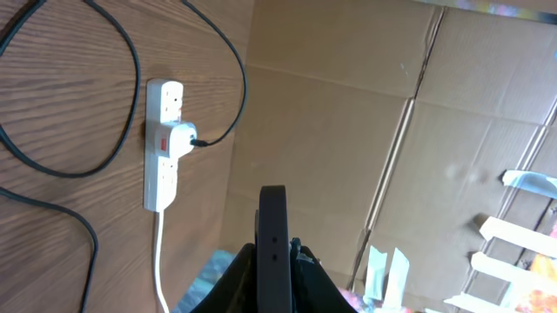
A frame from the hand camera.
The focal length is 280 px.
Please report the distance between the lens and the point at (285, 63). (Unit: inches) 28.7 inches or so.
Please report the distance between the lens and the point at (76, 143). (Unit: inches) 11.7 inches or so.
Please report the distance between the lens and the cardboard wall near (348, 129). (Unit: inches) 29.1 inches or so.
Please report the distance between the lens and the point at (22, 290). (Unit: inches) 10.9 inches or so.
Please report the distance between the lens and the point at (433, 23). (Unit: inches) 25.2 inches or so.
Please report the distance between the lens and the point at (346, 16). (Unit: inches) 26.5 inches or so.
